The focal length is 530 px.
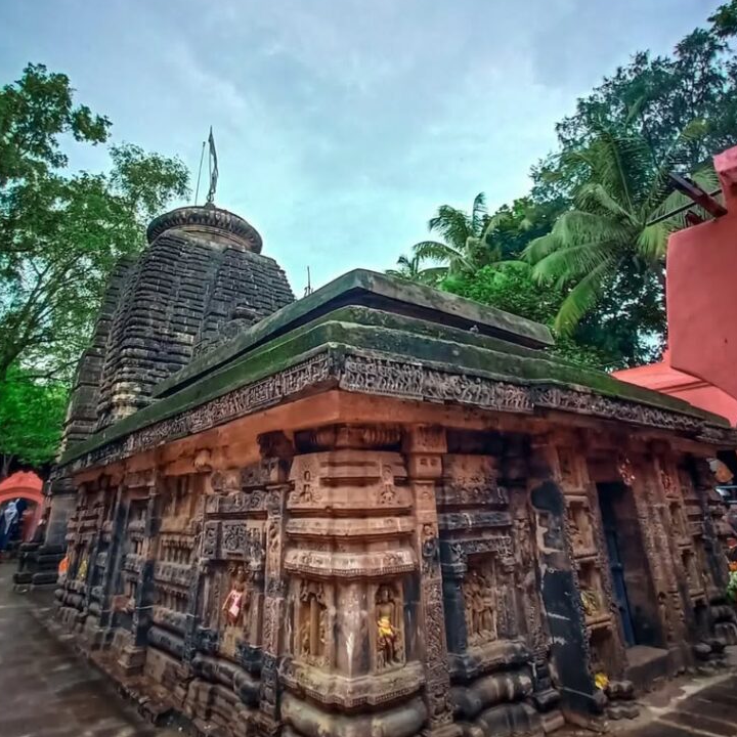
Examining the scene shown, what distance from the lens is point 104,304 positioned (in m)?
14.0

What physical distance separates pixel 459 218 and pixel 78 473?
19264mm

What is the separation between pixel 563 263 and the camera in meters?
16.8

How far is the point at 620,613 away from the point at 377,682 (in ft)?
12.3

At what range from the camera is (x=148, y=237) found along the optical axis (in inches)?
572

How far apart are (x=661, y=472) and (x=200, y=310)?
977cm

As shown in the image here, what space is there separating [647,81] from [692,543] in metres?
21.0

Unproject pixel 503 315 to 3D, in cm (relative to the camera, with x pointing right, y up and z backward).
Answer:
(152, 60, -595)

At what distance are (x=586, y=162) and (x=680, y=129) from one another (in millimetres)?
5050

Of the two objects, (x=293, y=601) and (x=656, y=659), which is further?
(x=656, y=659)

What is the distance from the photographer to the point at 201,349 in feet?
39.0

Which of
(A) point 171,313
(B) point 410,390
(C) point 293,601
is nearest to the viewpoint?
(B) point 410,390

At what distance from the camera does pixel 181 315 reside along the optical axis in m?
11.9

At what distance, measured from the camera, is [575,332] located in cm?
1840

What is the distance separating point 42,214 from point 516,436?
13.3 metres

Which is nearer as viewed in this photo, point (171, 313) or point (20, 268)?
point (171, 313)

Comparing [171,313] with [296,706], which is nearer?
[296,706]

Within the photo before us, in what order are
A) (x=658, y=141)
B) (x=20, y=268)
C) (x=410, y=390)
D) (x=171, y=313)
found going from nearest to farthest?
(x=410, y=390) < (x=171, y=313) < (x=20, y=268) < (x=658, y=141)

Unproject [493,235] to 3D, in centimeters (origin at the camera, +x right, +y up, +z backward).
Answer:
(560, 595, -2346)

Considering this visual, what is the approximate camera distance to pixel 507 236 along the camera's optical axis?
23.4m

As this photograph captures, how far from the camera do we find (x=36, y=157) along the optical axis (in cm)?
1155

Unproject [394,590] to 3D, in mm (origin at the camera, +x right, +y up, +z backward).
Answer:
(178, -1514, -3701)

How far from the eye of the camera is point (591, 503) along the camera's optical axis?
5.01m
